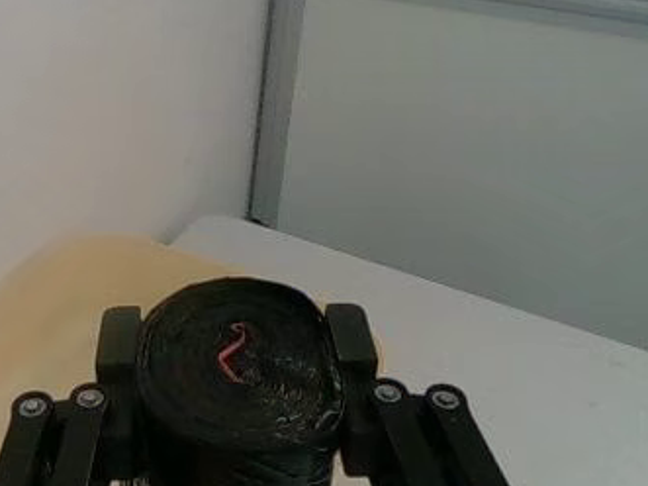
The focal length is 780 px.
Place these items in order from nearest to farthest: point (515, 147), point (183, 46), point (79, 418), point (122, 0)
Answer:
point (79, 418) → point (122, 0) → point (183, 46) → point (515, 147)

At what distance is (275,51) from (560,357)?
41.0cm

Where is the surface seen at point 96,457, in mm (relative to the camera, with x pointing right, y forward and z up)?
(-41, 136, -39)

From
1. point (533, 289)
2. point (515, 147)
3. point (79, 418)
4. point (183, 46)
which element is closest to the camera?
point (79, 418)

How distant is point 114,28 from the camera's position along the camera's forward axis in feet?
1.748

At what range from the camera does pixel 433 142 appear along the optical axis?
81.8 cm

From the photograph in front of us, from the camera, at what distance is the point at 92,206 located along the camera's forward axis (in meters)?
0.573

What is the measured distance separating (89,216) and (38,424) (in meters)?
0.454

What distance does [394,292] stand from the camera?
68.0 cm

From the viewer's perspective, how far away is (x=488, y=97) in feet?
2.569

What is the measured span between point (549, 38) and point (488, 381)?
1.099 ft

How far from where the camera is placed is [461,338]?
0.641m

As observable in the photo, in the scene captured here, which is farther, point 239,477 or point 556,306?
point 556,306

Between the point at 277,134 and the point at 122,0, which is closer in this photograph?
the point at 122,0

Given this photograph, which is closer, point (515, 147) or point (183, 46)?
point (183, 46)

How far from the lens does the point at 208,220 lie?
737 millimetres

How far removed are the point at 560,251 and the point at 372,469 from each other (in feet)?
2.399

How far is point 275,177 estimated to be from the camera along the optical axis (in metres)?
0.881

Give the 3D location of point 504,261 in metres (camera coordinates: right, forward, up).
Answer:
(0.190, 0.864, -0.021)

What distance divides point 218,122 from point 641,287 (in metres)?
0.464

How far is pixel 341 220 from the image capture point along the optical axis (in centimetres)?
88.8

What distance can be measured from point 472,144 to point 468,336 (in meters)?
0.242

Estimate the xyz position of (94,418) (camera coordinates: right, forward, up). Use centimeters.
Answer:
(-4.3, 14.1, -3.3)
